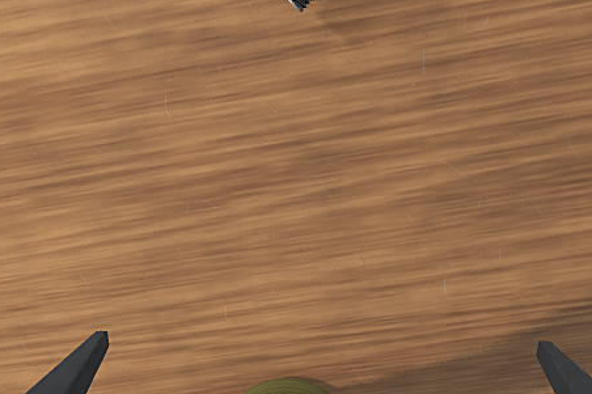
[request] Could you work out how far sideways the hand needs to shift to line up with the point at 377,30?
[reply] 3.6 centimeters to the right.
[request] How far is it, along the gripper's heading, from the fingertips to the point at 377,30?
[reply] 25.5 centimeters.
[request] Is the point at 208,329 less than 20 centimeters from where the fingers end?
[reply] Nope.
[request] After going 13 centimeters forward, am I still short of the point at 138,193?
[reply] Yep.
